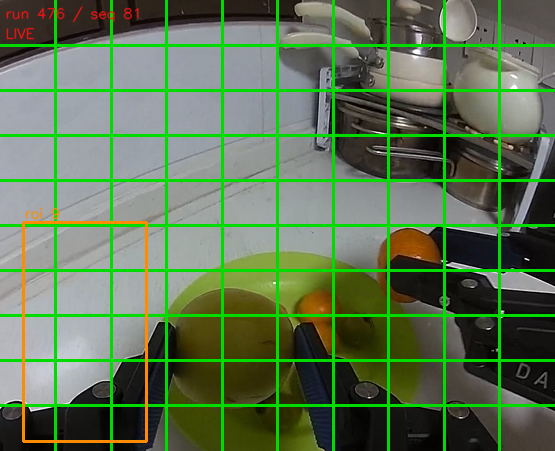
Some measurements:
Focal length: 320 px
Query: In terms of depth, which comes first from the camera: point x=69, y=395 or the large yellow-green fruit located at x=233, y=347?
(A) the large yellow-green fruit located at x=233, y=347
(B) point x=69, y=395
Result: A
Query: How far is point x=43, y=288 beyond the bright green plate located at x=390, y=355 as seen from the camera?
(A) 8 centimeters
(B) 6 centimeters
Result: B
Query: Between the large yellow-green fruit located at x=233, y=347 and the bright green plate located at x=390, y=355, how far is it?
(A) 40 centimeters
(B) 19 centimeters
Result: B
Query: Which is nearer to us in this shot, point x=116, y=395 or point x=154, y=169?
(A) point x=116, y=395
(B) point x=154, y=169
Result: A
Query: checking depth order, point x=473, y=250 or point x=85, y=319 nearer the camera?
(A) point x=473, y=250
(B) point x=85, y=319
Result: A
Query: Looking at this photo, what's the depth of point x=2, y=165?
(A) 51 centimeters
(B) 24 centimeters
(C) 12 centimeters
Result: B
